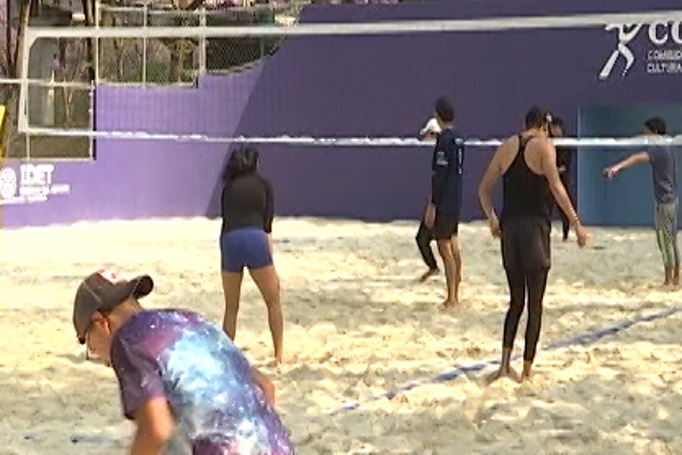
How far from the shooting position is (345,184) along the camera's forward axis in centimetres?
2265

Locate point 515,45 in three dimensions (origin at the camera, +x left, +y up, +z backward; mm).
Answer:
(-2558, 2665, -21172)

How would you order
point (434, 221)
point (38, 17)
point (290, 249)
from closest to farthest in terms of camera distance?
point (434, 221) < point (290, 249) < point (38, 17)

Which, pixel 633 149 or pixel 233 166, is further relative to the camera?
pixel 633 149

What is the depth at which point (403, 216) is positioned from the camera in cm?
2214

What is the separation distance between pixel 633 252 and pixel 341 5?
856 cm

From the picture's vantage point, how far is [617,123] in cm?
2099

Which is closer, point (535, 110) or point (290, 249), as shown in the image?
point (535, 110)

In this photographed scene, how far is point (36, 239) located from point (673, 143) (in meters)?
9.27

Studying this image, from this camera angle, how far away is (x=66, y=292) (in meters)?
12.4

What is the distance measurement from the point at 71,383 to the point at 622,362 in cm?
322

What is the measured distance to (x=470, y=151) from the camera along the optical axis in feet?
70.8

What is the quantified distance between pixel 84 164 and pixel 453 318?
1169cm

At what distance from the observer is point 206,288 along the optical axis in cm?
1259

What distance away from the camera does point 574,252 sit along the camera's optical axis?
52.3 ft

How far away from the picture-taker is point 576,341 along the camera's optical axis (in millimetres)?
9486

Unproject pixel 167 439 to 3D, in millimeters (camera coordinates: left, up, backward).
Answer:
(351, -428, -2955)

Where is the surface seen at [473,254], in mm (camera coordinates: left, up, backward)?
(-1437, -292, -15749)

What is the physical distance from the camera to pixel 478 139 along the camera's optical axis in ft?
70.2

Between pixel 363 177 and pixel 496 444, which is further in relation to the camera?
pixel 363 177

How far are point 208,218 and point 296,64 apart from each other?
282 centimetres

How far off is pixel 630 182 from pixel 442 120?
10543mm

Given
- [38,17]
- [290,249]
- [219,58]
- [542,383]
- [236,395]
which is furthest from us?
[38,17]
